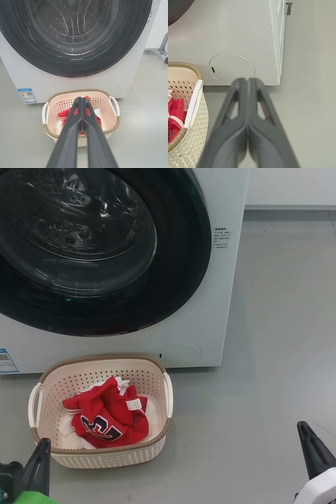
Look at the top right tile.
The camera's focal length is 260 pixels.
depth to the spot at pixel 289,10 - 91.0cm
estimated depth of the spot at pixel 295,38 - 79.8cm
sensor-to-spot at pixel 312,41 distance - 77.2cm
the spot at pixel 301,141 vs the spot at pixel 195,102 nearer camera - the spot at pixel 195,102
